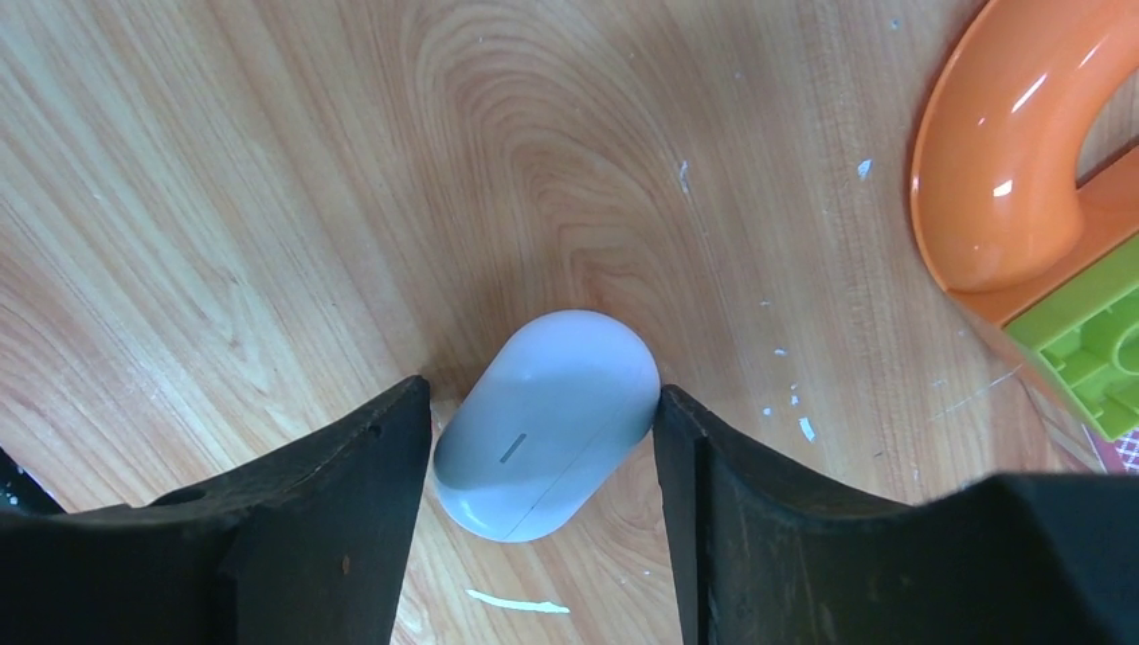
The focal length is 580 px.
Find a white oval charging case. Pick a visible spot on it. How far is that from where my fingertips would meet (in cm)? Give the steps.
Where the fingertips would meet: pixel (540, 389), depth ~ 14.9 cm
White oval charging case: pixel (544, 423), depth ~ 12.7 cm
Ahead = object depth - fingertip depth = 12.7 - 14.9 = -2.2 cm
Right of the fingertips ~ 0.2 cm
Down from the fingertips ~ 0.5 cm
Straight-line distance = sqrt(ahead**2 + right**2 + down**2) = sqrt((-2.2)**2 + 0.2**2 + 0.5**2) = 2.3 cm
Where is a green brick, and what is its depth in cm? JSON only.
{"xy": [1094, 350], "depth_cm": 11.2}
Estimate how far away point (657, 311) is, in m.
0.141
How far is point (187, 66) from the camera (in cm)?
11.7
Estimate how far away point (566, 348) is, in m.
0.127
